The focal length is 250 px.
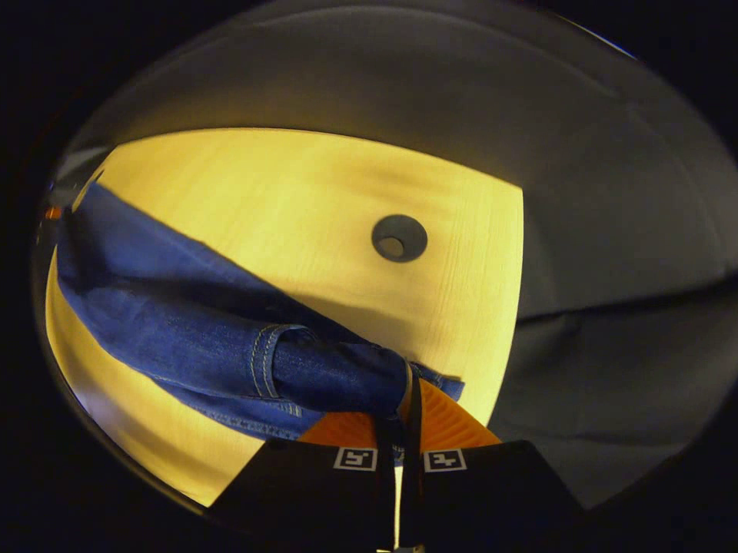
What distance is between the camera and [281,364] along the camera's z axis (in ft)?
0.341

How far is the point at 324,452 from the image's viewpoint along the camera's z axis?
0.060 m

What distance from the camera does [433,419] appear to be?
84 millimetres

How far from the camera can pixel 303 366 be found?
0.105 metres

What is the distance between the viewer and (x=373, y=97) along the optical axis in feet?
0.612

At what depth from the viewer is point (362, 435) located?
3.07 inches

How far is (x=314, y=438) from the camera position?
7.4cm

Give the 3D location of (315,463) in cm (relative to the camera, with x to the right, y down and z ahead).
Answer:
(-1.8, 6.5, 5.3)

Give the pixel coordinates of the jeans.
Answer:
(203, 338)

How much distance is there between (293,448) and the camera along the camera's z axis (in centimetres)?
5.9
